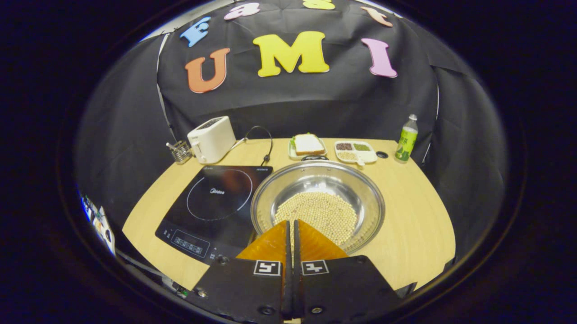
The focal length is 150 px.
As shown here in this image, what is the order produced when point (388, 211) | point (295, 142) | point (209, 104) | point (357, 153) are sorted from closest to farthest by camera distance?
point (388, 211) < point (357, 153) < point (295, 142) < point (209, 104)

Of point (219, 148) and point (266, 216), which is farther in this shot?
point (219, 148)

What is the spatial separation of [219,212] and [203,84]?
0.78m

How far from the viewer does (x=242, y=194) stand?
0.34m

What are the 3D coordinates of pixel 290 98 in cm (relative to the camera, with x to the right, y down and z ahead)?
(0.6, -38.4, 66.4)

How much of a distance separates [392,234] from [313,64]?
2.670 feet

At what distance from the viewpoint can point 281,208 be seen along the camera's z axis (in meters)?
0.33

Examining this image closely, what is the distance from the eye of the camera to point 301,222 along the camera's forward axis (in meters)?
0.14

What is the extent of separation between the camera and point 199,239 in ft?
0.75

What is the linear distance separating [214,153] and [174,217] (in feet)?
1.11

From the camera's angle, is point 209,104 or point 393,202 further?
point 209,104

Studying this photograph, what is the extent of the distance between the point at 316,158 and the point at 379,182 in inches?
9.26

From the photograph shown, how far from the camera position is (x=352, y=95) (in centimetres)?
60.8

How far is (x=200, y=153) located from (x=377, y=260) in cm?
68.5

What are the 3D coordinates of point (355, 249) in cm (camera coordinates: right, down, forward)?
(11.7, 17.0, 19.7)

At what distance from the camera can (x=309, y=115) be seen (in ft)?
2.31

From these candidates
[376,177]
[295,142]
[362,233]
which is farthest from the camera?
[295,142]

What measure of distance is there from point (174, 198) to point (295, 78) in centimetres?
78.9

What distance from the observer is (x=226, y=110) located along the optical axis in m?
0.71

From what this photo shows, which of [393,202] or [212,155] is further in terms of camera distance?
[212,155]

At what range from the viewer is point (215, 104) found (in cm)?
68.2

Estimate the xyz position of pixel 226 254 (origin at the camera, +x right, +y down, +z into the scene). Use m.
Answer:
(-0.119, 0.192, 0.206)

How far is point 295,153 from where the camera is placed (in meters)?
0.55
